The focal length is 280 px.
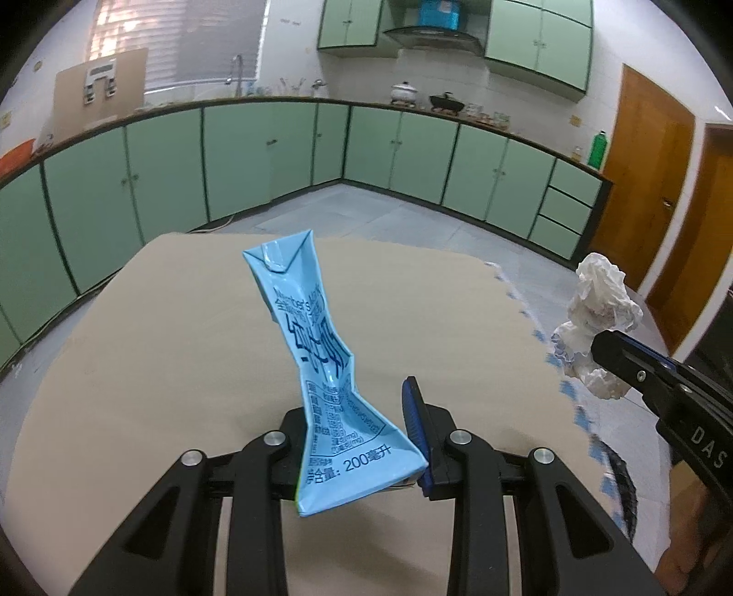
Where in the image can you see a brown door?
(651, 184)

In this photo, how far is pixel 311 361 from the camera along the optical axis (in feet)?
0.30

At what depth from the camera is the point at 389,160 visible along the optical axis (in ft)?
6.60

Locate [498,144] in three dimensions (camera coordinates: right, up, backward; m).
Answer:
(0.904, 1.150, -1.527)

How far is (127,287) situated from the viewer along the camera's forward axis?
25.8 centimetres

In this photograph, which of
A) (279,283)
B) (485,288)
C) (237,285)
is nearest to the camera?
(279,283)

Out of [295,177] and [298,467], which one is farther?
[295,177]

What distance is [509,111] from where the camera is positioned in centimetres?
167.3

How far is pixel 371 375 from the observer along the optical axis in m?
0.22

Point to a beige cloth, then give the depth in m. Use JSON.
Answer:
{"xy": [161, 349], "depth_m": 0.206}

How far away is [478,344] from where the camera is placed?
10.31 inches

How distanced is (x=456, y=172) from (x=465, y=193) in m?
0.18

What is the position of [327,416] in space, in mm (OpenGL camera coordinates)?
(-12, -33, -85)

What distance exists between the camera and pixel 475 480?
0.197ft

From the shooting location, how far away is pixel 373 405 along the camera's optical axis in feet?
0.67

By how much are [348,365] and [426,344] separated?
0.569ft

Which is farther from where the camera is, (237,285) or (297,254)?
(237,285)

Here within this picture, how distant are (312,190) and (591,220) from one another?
213.3 cm

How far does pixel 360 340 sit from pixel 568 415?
213 mm

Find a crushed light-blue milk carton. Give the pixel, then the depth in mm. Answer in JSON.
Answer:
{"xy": [316, 367], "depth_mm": 92}
